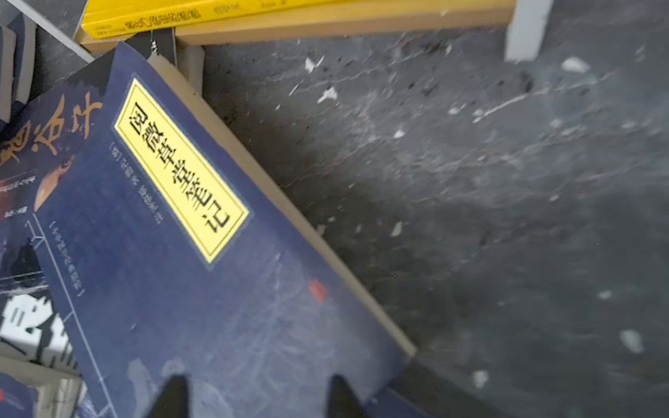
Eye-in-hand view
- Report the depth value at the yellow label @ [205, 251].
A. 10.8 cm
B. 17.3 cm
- B
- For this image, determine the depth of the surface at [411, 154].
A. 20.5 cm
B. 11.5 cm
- A
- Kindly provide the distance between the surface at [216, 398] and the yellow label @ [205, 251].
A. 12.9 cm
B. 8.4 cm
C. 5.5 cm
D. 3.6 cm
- C
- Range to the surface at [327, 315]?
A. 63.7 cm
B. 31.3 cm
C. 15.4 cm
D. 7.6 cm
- C
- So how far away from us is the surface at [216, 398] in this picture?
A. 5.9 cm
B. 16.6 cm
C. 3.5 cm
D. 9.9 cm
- B
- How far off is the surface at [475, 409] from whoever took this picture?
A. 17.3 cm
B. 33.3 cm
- A
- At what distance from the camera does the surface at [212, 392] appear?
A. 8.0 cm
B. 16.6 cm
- B
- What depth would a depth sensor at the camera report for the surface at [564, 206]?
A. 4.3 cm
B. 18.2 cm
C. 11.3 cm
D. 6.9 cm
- B
